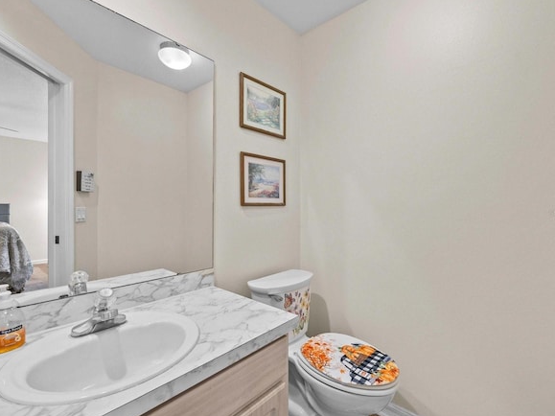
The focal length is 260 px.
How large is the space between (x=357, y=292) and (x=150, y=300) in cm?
118

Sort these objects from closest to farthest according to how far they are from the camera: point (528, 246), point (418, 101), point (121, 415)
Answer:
point (121, 415) < point (528, 246) < point (418, 101)

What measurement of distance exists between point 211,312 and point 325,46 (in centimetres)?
179

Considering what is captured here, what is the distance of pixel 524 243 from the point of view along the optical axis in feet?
3.71

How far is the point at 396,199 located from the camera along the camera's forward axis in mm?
1483

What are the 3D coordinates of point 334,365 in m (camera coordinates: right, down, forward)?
(0.25, 0.70, 1.14)

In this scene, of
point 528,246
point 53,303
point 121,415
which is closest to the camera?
point 121,415

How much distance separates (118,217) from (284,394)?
91 cm

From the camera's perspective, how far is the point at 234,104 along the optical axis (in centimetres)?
148

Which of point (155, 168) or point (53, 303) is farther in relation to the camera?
point (155, 168)

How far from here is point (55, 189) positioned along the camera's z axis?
0.90 m

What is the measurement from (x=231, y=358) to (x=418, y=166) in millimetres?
1302

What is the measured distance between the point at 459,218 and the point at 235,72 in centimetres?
142

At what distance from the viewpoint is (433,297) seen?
1.35 m

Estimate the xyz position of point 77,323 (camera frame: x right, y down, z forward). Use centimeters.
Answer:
(-69, 40, 89)

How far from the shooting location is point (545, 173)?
3.57 feet

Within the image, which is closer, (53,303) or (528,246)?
(53,303)

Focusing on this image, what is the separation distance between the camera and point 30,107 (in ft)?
2.80

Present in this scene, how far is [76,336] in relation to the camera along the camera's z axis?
774 mm

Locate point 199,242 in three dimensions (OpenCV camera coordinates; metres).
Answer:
(-0.39, 0.17, 1.32)

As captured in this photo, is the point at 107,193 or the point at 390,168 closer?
the point at 107,193

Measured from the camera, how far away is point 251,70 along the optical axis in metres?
1.58

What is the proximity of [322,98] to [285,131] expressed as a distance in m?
0.35
